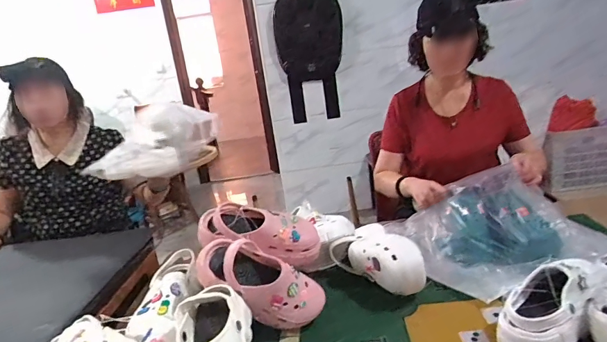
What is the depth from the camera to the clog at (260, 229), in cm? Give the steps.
Edges: (199, 220), (321, 247)
True size across the view ≈ 26.6 cm
Apparent size = sqrt((321 - 199)^2 + (247 - 220)^2) = 125 px
Focal length ≈ 390 px
Distance from the camera = focal length * true size / apparent size = 390 * 26.6 / 125 = 83.0 cm
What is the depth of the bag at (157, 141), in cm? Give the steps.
Edges: (82, 173), (216, 115)
True size across the view ≈ 41.1 cm
Apparent size = sqrt((216 - 82)^2 + (173 - 115)^2) = 146 px
Distance from the camera = focal length * true size / apparent size = 390 * 41.1 / 146 = 109.8 cm
